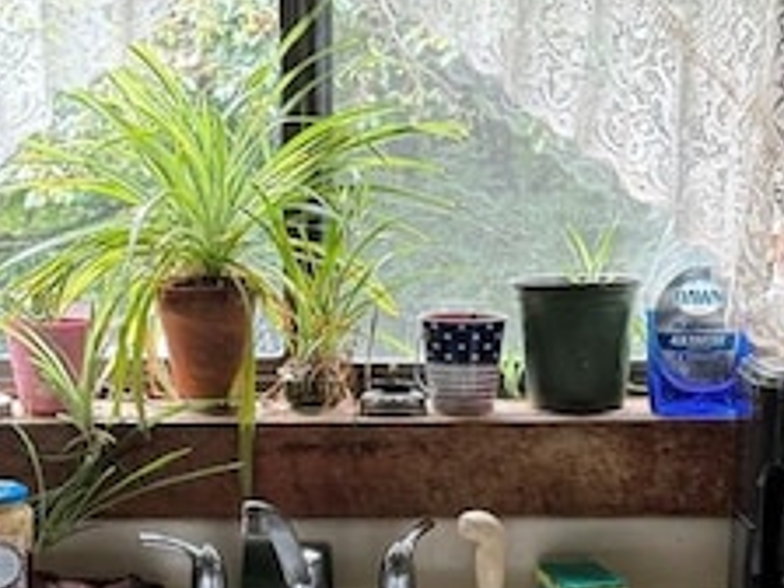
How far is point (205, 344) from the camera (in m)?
2.262
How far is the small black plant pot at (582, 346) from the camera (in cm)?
229.7
